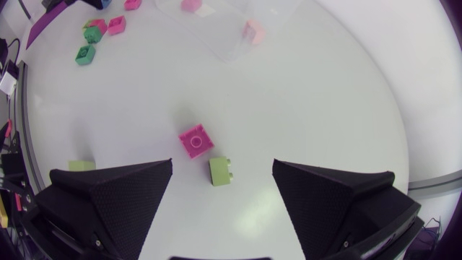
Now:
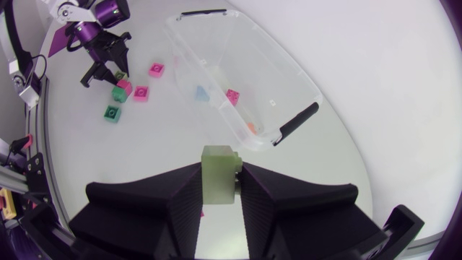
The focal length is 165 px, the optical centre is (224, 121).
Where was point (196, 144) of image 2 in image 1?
[189, 55]
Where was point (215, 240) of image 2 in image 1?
[240, 187]
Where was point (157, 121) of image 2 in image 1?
[136, 45]
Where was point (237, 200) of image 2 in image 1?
[261, 117]
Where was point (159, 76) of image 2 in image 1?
[136, 6]
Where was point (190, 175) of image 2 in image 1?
on the gripper
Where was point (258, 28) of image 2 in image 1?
out of view
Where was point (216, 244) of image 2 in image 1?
[243, 193]
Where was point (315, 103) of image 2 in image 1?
out of view
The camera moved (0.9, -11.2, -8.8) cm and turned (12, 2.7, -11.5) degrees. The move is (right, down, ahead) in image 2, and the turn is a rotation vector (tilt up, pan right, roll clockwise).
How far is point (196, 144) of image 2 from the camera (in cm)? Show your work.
Same point in image 1: (189, 55)
Lens distortion: too large to triangulate
Estimated depth ≈ 34.5 cm
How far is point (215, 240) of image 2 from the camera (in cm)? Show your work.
Same point in image 1: (240, 187)
Lens distortion: too large to triangulate
Estimated depth ≈ 26.5 cm
